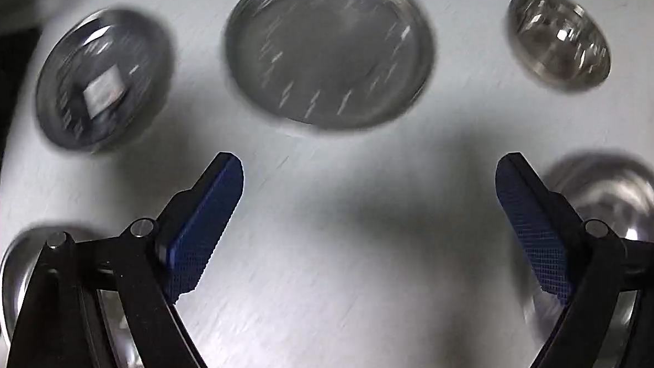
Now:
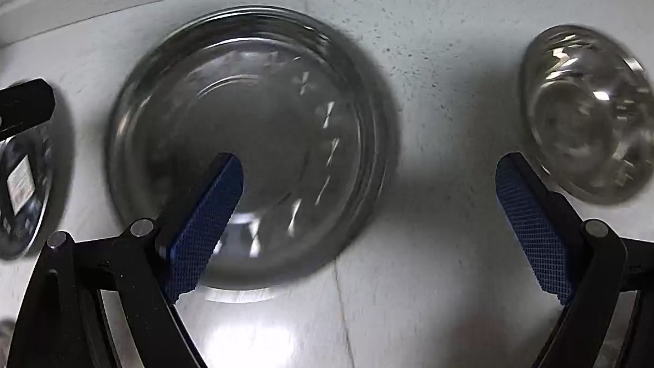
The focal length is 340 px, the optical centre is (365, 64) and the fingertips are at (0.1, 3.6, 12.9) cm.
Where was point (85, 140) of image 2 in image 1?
[188, 49]
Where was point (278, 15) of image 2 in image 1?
out of view
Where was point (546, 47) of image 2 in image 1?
[524, 2]
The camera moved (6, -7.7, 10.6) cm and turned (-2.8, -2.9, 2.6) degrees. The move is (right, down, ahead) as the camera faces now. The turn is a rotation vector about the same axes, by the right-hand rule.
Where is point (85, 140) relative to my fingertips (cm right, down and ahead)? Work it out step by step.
Same point in image 1: (188, 49)
Lens distortion: too large to triangulate
Depth by eye ≈ 18.2 cm
Right of the camera ≈ -20.6 cm
Down from the camera ≈ 5.6 cm
From the fingertips = (right, down, depth) - fingertips = (-20.6, 5.6, 18.2) - (0.1, 3.6, 12.9) = (-20.7, 2.0, 5.3) cm
Between the fingers? no
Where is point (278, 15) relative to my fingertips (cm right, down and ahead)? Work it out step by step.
Same point in image 1: out of view, so can't triangulate
Depth by eye ≈ 22.2 cm
Right of the camera ≈ -5.8 cm
Down from the camera ≈ -3.3 cm
From the fingertips = (right, down, depth) - fingertips = (-5.8, -3.3, 22.2) - (0.1, 3.6, 12.9) = (-5.9, -6.9, 9.3) cm
Between the fingers? no
